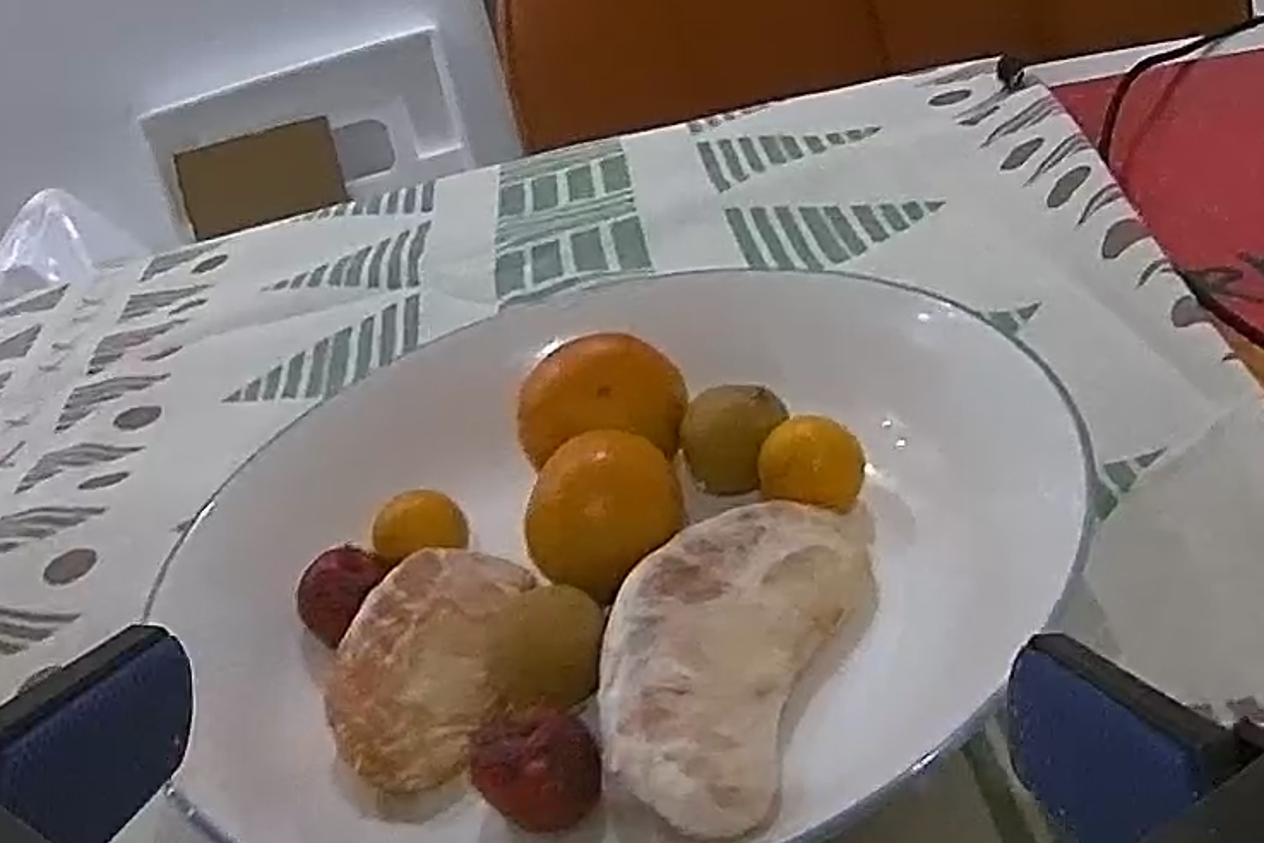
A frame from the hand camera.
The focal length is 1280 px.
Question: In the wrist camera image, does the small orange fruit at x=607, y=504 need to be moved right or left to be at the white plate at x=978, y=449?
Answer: Right

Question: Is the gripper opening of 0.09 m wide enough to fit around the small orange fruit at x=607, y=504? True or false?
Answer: True

